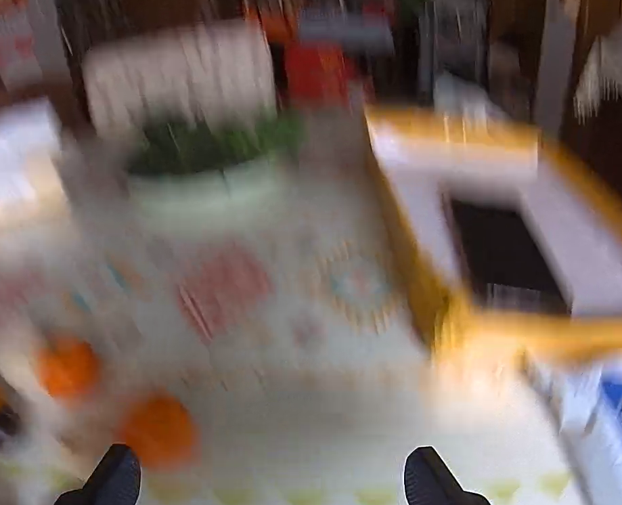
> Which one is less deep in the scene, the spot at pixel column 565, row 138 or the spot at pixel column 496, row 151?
Measured from the camera, the closer of the spot at pixel column 565, row 138 and the spot at pixel column 496, row 151 is the spot at pixel column 496, row 151.
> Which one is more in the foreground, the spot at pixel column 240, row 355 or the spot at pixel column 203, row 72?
Between the spot at pixel column 240, row 355 and the spot at pixel column 203, row 72, the one closer to the camera is the spot at pixel column 240, row 355.
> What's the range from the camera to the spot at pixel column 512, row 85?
Seen from the camera, the spot at pixel column 512, row 85 lies at a depth of 293.0 centimetres.
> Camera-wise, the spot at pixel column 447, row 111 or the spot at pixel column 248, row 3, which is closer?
Of the spot at pixel column 248, row 3 and the spot at pixel column 447, row 111, the one nearer the lens is the spot at pixel column 447, row 111.
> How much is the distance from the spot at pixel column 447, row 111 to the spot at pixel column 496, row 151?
Taking depth into account, the spot at pixel column 447, row 111 and the spot at pixel column 496, row 151 are 10.8 centimetres apart.
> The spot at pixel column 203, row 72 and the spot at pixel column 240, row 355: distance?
The direct distance between the spot at pixel column 203, row 72 and the spot at pixel column 240, row 355 works out to 79.3 centimetres.
